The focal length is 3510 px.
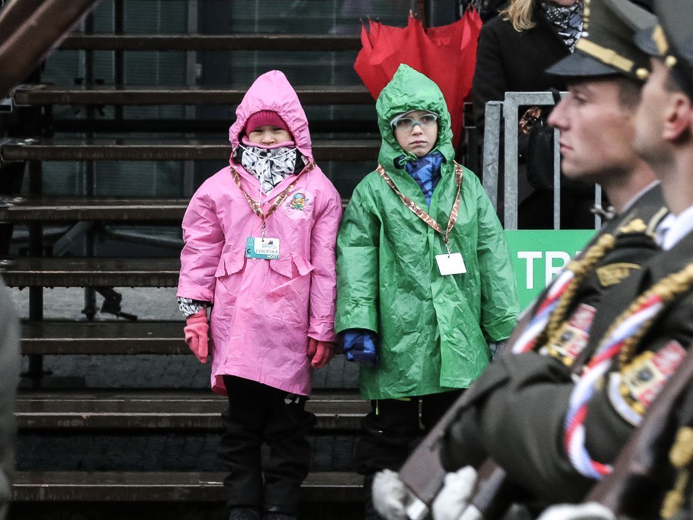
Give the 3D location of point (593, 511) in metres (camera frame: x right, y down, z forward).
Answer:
(0.36, 0.37, 5.14)

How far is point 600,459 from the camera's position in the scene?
5.81 metres

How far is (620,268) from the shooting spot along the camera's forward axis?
22.9 ft

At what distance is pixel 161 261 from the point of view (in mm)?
17337

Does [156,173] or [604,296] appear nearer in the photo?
[604,296]

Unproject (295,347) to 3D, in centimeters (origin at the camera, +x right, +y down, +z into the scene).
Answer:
(-20, 34, 1384)

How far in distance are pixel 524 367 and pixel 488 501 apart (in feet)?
1.20

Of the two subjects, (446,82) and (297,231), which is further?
(446,82)

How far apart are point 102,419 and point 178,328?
1258mm

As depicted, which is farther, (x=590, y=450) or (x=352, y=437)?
(x=352, y=437)

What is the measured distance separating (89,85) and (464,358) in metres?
6.65

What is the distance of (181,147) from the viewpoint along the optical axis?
17691 millimetres

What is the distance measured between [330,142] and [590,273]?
1212 cm

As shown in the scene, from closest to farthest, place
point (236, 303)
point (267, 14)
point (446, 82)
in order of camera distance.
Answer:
1. point (236, 303)
2. point (446, 82)
3. point (267, 14)

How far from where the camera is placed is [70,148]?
699 inches

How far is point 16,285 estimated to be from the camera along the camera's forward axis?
54.2 feet

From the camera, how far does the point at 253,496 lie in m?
14.0

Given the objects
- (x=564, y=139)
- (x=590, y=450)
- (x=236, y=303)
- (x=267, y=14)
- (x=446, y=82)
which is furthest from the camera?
(x=267, y=14)

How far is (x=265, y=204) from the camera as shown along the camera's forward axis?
13.9 metres

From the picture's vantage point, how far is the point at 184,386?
1914 centimetres

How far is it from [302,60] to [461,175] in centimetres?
944

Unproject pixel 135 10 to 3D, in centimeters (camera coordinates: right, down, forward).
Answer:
(-142, -167, 2355)

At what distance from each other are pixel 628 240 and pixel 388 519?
0.75m
